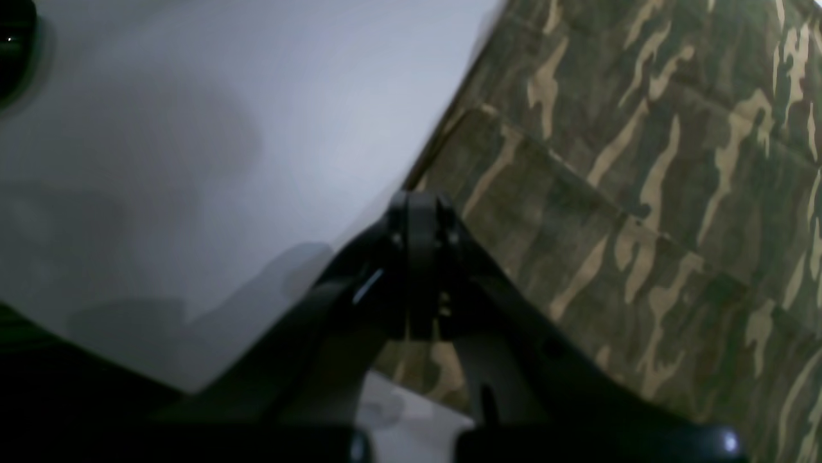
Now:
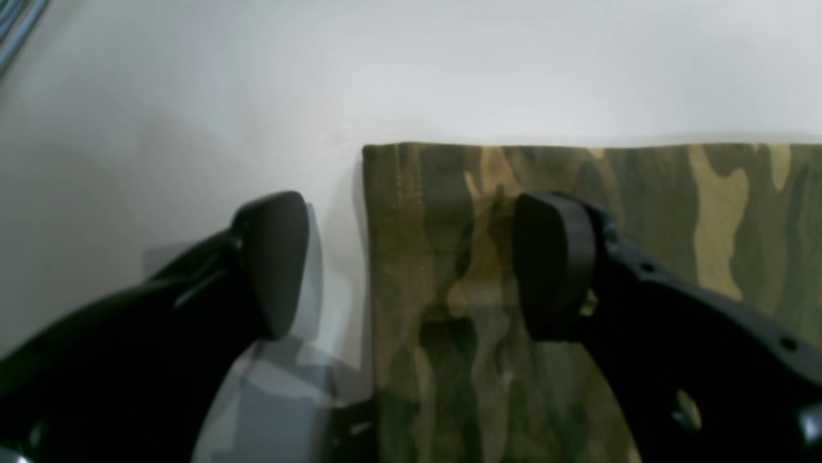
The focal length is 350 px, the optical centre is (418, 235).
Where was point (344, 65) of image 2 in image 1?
out of view
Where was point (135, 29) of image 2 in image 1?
out of view
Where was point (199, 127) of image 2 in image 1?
out of view
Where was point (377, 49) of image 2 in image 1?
out of view
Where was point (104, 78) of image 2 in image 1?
out of view
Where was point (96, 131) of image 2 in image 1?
out of view
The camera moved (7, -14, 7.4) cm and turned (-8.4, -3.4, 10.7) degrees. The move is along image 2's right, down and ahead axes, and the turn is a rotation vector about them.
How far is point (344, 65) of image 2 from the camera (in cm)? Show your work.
Same point in image 1: out of view, so can't triangulate
Depth by eye ≈ 11.8 cm
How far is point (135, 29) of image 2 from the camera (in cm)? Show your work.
Same point in image 1: out of view, so can't triangulate
Depth by eye ≈ 11.3 cm
